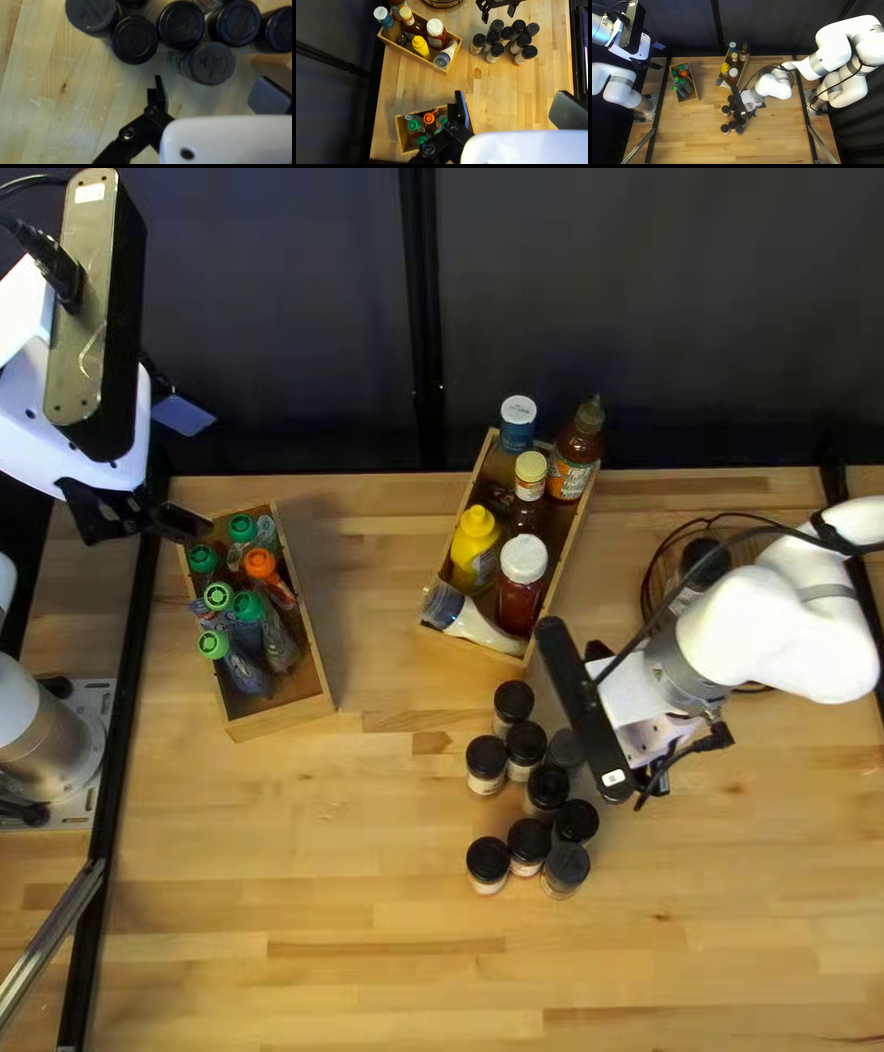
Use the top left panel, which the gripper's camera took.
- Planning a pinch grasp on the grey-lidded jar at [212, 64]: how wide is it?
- 5.2 centimeters.
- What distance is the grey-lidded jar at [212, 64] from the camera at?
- 15.0 centimeters.
